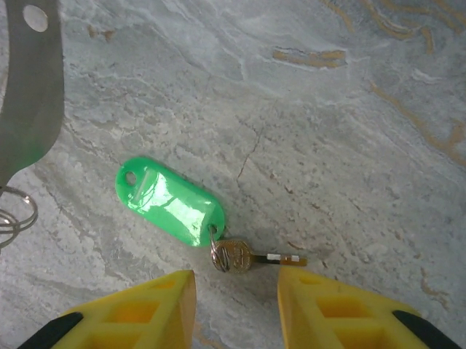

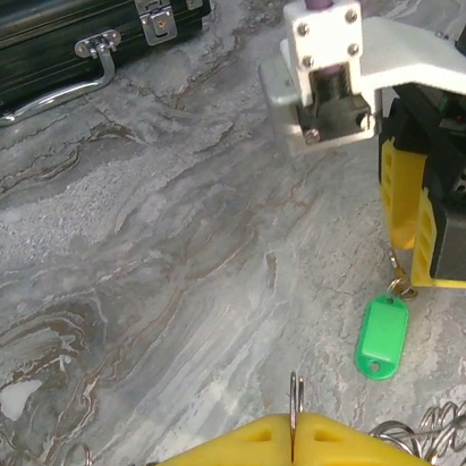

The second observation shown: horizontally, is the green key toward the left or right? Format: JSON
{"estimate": "right"}
